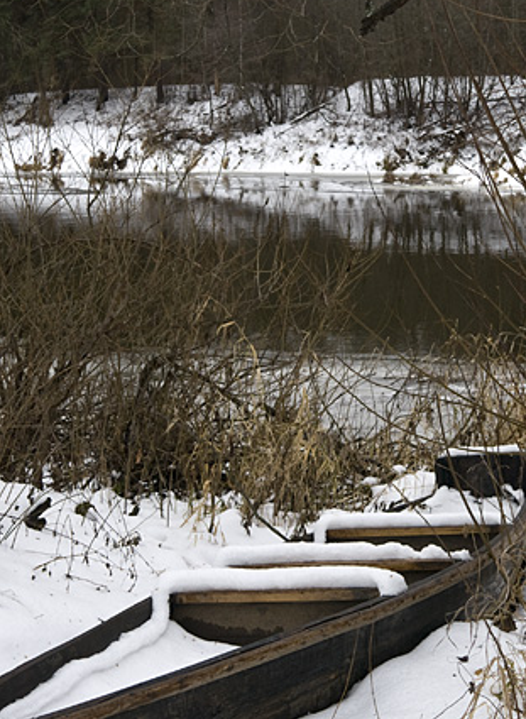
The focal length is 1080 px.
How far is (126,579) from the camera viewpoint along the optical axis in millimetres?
5324

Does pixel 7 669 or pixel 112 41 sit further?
pixel 112 41

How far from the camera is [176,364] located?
24.1 ft

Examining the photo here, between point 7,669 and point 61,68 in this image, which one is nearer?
point 7,669

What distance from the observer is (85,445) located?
7239mm

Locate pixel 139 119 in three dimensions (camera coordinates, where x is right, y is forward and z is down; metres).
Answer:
(-0.79, 6.84, -1.53)

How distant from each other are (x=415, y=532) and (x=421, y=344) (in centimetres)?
720

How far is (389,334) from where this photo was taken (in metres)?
12.8

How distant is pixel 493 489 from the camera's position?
18.9 ft

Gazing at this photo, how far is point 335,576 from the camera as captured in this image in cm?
426

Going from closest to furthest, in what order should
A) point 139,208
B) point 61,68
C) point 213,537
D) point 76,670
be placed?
point 76,670
point 213,537
point 139,208
point 61,68

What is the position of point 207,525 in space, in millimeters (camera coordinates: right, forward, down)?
(-333, 6383, 988)

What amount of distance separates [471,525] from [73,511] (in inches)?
91.1

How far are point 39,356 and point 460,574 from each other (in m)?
3.30

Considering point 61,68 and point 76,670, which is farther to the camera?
point 61,68

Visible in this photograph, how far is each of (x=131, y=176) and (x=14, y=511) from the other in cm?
252

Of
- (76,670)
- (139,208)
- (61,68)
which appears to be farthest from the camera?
(61,68)

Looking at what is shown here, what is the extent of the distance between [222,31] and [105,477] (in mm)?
3010

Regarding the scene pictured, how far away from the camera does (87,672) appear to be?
138 inches

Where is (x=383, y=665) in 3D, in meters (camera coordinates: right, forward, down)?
(0.47, 4.18, 1.19)

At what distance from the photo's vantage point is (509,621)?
4.68m

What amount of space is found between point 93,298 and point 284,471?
1630 mm

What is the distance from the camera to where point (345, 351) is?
1162cm
